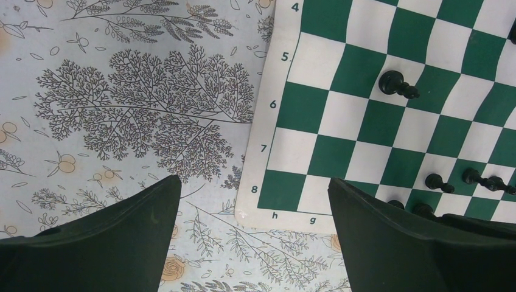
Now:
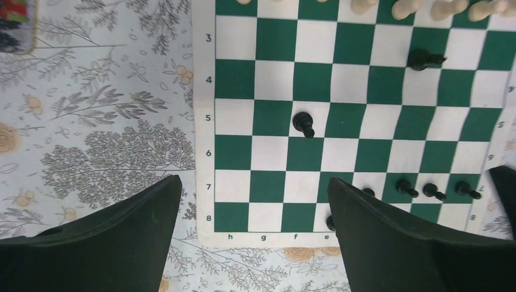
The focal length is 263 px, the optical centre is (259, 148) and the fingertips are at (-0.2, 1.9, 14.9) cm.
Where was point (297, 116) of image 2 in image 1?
[386, 74]
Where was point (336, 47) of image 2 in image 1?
[444, 1]
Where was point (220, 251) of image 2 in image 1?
[258, 233]
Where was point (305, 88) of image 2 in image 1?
[402, 42]
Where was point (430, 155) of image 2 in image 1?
[502, 145]
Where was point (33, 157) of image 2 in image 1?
[25, 72]
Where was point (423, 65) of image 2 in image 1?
out of view
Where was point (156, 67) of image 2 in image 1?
out of view
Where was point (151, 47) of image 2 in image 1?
out of view
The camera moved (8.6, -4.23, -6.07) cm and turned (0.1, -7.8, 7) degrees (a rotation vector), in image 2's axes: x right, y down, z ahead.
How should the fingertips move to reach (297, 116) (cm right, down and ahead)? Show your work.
Match in image 1: (386, 74)
Lens distortion: small
Corrected for the turn = (386, 74) rotated by (-0.1, 7.8, -7) degrees = (422, 50)
Parallax in x = 422 - 297 = 125 px
Pixels from centre = 422 - 259 = 163 px
Depth = (focal length * move right - pixels from centre * move ahead) / parallax = (263 * 8.6 - 163 * (-6.07)) / 125 = (2261.8 - (-989.41)) / 125 = 3251.21 / 125 = 26.0 cm
Right of the camera = (x - centre x) * depth / focal length = (297 - 259) * 26.0 / 263 = 3.8 cm
Down from the camera = (y - centre y) * depth / focal length = (116 - 148) * 26.0 / 263 = -3.2 cm
From the fingertips = (right, down, depth) - fingertips = (3.8, -3.2, 26.0) - (-0.2, 1.9, 14.9) = (4.0, -5.1, 11.1) cm
Is that point where the fingertips would close? no
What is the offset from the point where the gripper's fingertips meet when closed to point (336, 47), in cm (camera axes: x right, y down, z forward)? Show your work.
Match in image 1: (444, 1)
Lens distortion: small
Corrected for the turn = (444, 1) rotated by (-0.1, 7.8, -7) degrees = (481, -41)
Parallax in x = 481 - 336 = 145 px
Pixels from centre = 481 - 259 = 222 px
Depth = (focal length * move right - pixels from centre * move ahead) / parallax = (263 * 8.6 - 222 * (-6.07)) / 145 = (2261.8 - (-1347.54)) / 145 = 3609.34 / 145 = 24.9 cm
Right of the camera: about 7.4 cm
Down from the camera: about -9.7 cm
From the fingertips = (right, down, depth) - fingertips = (7.4, -9.7, 24.9) - (-0.2, 1.9, 14.9) = (7.6, -11.6, 10.0) cm
Is that point where the fingertips would close? no
